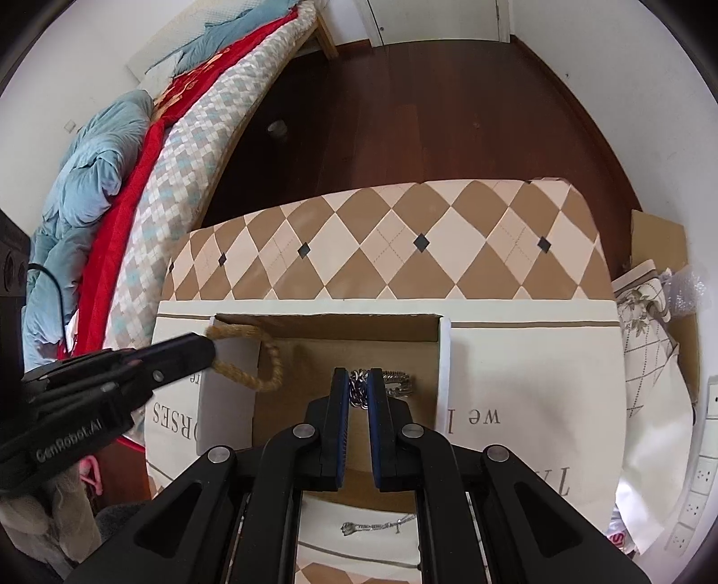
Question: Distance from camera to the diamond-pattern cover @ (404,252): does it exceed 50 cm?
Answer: no

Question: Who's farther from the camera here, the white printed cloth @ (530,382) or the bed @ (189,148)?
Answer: The bed is deeper.

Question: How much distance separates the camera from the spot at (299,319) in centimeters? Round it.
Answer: 19 cm, roughly.

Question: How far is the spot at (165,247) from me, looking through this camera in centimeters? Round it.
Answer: Maybe 41 cm.

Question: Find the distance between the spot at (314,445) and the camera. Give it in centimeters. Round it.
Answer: Roughly 7 cm from the viewpoint.

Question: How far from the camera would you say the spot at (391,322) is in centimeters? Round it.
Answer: Its depth is about 18 cm.

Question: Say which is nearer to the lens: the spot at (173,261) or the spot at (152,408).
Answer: Going with the spot at (152,408).

